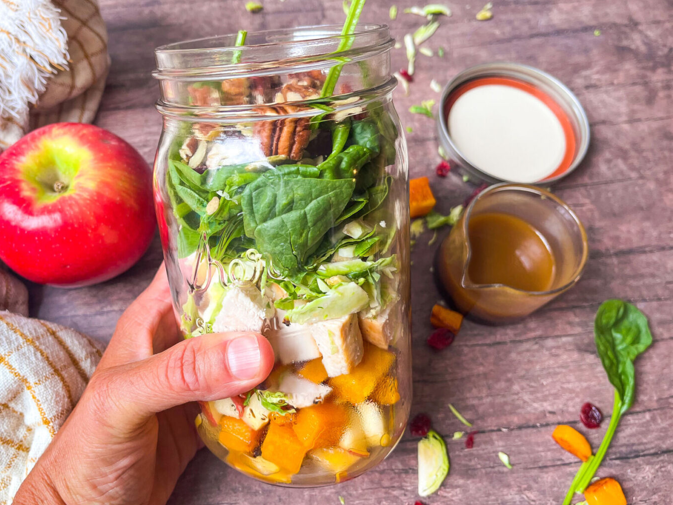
What's the lid with orange rim at pixel x=512, y=125's width? A rough figure will do. Don't use digits.
nine centimetres
How much is the width of the metal jar lid at pixel x=535, y=82? A rough figure will do. Don't use digits.
nine centimetres
What distance separates the metal jar lid at pixel x=535, y=82 from the camera? A rough figure will do. Don't use digits.
thirty-six centimetres
The red apple or the lid with orange rim at pixel x=512, y=125, which one's closer?
the red apple
